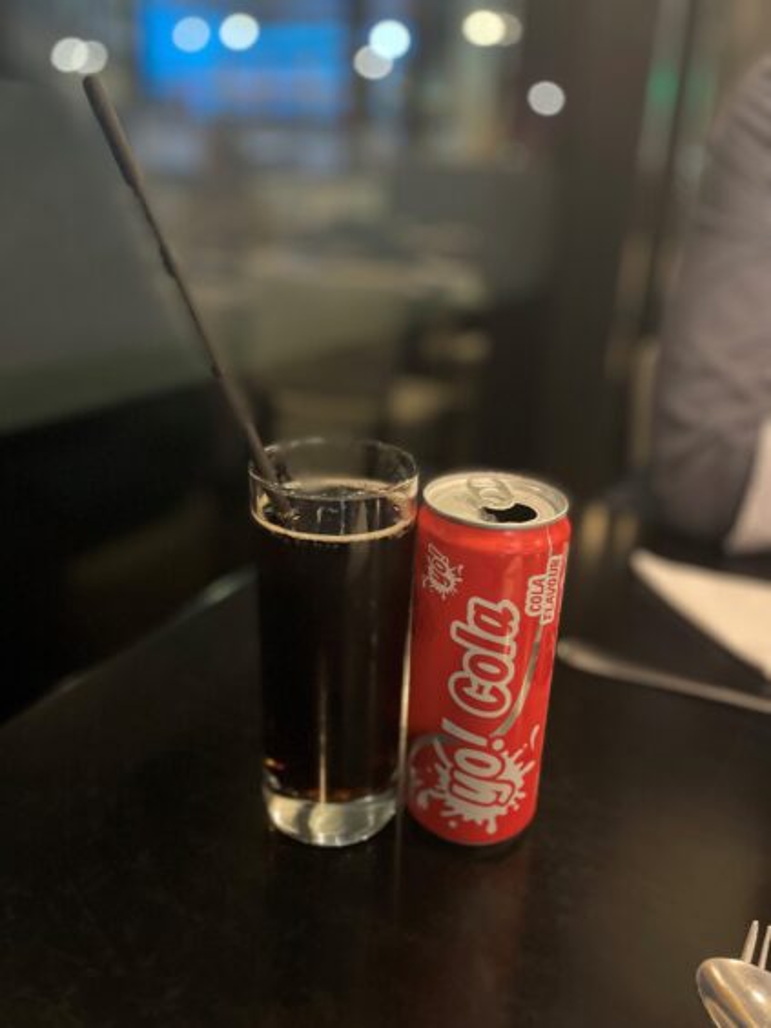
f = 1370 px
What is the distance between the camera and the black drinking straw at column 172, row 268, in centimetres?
Seen from the camera, the black drinking straw at column 172, row 268 lies at a depth of 48.8 centimetres.
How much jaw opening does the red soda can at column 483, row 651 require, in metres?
The red soda can at column 483, row 651 has a width of 0.052 metres.
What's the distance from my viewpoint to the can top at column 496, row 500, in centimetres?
Seen from the camera, the can top at column 496, row 500 lies at a depth of 52.2 centimetres.
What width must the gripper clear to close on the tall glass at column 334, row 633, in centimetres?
For the tall glass at column 334, row 633, the width is 5.5 centimetres.
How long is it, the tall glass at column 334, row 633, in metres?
The length of the tall glass at column 334, row 633 is about 0.156 metres.
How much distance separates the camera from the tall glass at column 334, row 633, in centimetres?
Seen from the camera, the tall glass at column 334, row 633 lies at a depth of 52.3 centimetres.
